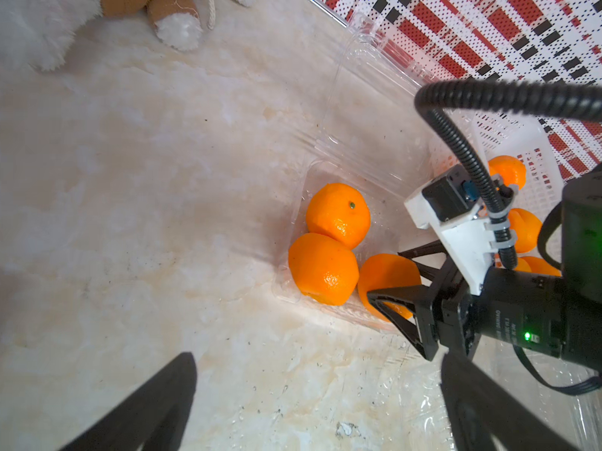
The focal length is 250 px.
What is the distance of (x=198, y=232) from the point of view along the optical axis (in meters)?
0.25

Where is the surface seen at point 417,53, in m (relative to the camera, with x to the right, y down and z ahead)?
(0.241, -0.333, 0.503)

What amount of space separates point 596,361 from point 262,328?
0.815ft

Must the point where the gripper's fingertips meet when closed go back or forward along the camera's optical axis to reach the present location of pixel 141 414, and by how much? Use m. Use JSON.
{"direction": "back", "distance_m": 0.024}

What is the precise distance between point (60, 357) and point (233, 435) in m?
0.14

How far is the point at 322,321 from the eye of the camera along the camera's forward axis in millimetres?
285

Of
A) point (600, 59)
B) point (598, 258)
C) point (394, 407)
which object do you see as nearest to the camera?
point (598, 258)

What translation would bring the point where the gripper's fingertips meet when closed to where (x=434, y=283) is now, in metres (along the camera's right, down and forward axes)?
(0.109, -0.003, 0.117)

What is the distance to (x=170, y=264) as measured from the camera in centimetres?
23.7

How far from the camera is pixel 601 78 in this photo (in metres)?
0.46

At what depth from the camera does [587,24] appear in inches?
15.42

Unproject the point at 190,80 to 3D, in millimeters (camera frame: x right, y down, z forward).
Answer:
(-121, -150, 288)

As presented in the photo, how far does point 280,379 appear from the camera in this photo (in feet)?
0.83

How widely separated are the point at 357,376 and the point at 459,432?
0.746ft

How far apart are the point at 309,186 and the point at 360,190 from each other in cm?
8.1

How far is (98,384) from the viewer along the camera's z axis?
0.656ft

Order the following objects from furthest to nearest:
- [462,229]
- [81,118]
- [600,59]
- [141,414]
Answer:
1. [600,59]
2. [81,118]
3. [462,229]
4. [141,414]

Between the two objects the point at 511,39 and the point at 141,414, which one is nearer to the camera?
the point at 141,414

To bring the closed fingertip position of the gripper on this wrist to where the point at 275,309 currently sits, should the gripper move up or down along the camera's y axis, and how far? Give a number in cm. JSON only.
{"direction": "down", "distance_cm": 3.2}

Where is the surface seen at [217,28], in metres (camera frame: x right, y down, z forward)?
(-0.102, -0.229, 0.319)

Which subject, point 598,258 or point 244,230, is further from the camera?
point 244,230

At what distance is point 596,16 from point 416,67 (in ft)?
0.92

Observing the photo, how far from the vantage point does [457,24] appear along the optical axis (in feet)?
1.45

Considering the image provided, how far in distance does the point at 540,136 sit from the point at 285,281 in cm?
54.9

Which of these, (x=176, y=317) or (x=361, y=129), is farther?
(x=361, y=129)

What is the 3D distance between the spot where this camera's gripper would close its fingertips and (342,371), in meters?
0.21

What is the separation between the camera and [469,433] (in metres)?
0.08
